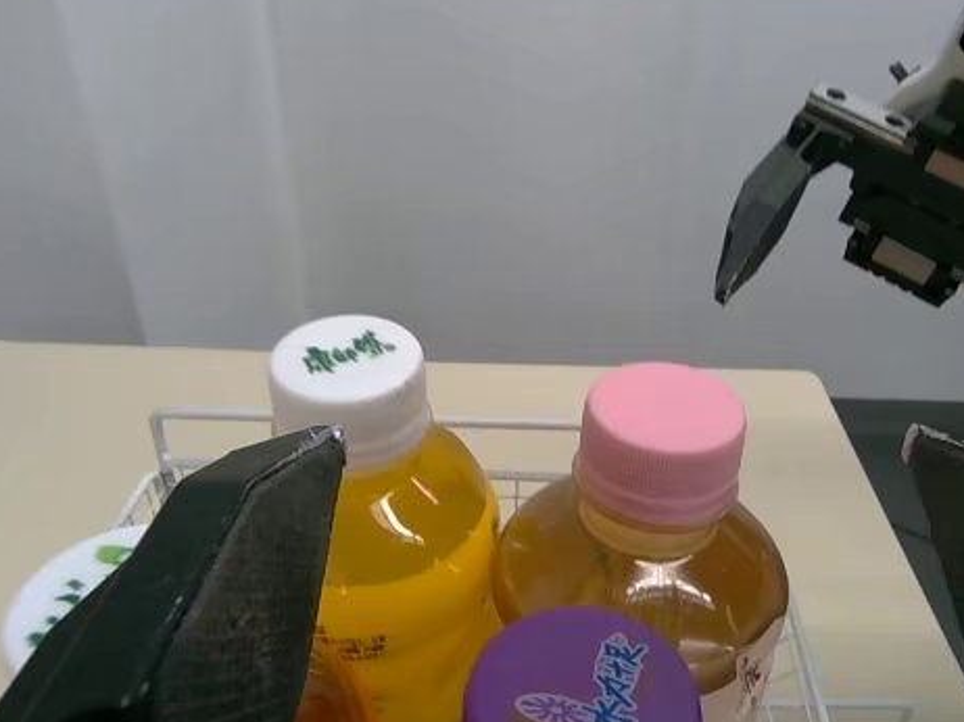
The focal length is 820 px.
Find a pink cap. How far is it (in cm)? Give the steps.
Location: (664, 424)
Endpoints: (582, 434), (741, 454)
Size in the image = √((741 − 582)² + (454 − 434)²) = 160 px
Physical size ≈ 3.0 cm
Distance from the camera = focal length × physical size ÷ size in the image = 820 × 3.0 ÷ 160 = 15.4 cm
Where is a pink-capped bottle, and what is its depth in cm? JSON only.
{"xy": [645, 537], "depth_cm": 15.7}
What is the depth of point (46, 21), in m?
0.665
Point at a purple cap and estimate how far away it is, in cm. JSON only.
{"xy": [581, 706], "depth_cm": 10.1}
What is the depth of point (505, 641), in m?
0.110
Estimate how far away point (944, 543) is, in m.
0.093
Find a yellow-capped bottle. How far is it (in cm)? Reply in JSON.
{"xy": [403, 610], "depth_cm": 16.7}
